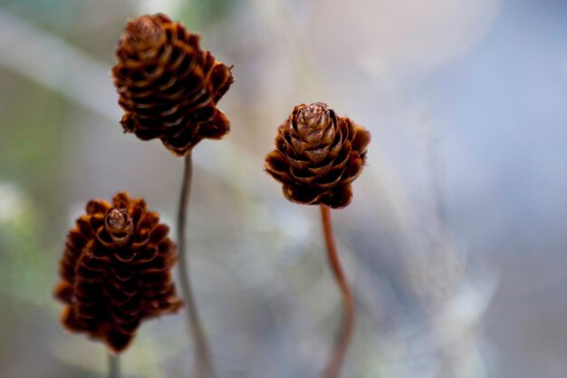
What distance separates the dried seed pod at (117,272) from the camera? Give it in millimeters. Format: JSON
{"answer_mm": 100}
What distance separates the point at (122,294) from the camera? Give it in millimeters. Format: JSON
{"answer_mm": 102}
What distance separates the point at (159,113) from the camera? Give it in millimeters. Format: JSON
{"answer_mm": 91}
